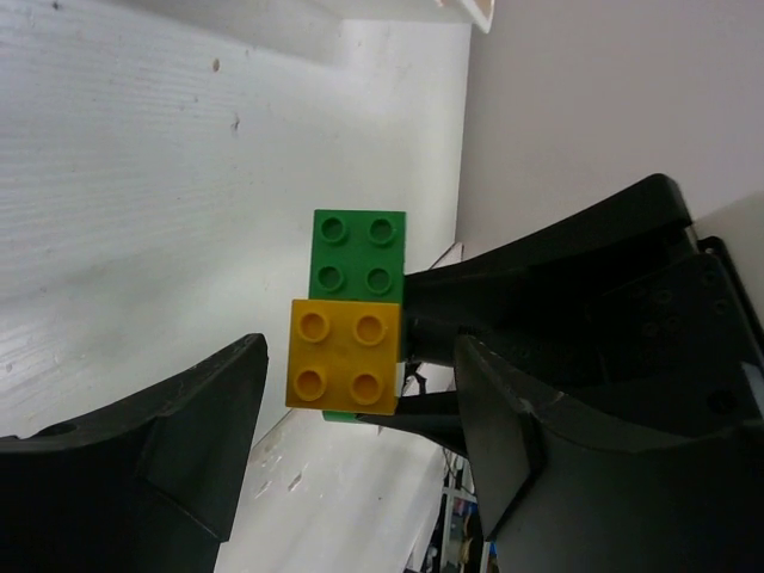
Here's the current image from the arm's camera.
gripper advance to level with the green brick at (359, 245)	2.6 cm.
the green brick at (359, 245) side-to-side offset	Left 0.2 cm.
end effector lateral offset to the yellow lego at (343, 340)	Left 0.6 cm.
